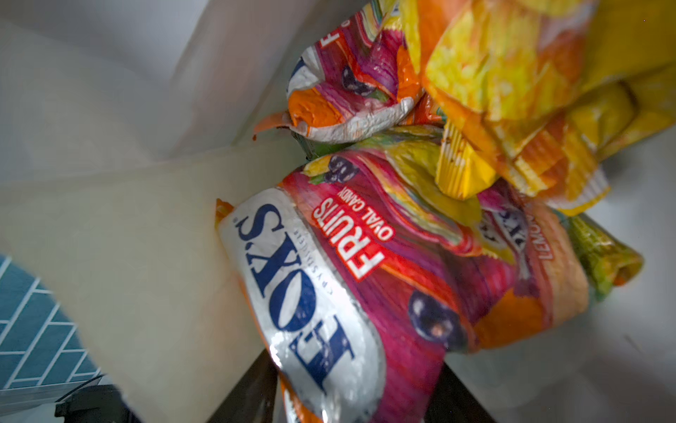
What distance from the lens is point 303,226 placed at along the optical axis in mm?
90

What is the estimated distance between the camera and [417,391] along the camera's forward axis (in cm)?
7.0

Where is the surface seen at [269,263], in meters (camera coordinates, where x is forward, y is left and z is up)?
(0.088, 0.027, -0.015)

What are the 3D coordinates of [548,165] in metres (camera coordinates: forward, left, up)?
(0.067, -0.058, 0.015)

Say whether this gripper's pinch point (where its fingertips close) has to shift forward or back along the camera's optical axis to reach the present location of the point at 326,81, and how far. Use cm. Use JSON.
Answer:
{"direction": "forward", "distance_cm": 2.1}

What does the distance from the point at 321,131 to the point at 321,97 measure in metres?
0.014

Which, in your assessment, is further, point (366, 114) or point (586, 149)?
point (366, 114)

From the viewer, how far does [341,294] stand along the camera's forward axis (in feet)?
0.257

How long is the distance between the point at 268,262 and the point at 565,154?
0.098 metres

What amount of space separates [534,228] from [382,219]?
0.210ft

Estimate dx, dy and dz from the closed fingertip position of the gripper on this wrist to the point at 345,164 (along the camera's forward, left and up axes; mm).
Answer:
(5, -2, 73)

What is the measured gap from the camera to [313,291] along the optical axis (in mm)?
81

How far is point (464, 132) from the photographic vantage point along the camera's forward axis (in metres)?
0.070

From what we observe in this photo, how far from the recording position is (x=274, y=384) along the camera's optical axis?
0.283ft

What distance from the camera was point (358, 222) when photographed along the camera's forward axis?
0.087m

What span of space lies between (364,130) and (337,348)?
0.090 metres

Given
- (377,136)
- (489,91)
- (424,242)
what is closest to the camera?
(489,91)

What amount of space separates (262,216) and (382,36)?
0.093m

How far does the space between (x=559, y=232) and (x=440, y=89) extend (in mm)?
77

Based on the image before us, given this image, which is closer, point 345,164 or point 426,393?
point 426,393

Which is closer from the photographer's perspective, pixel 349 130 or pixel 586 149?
pixel 586 149

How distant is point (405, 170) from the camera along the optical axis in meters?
0.094

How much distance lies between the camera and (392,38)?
0.353 feet

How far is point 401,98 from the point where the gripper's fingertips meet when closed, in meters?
0.109

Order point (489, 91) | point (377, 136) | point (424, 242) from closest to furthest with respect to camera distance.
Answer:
point (489, 91) → point (424, 242) → point (377, 136)

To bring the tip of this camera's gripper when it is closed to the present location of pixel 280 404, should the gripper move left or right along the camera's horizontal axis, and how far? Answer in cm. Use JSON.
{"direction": "left", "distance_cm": 2.1}

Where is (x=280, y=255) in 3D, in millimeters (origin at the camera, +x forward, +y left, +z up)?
(88, 23, -12)
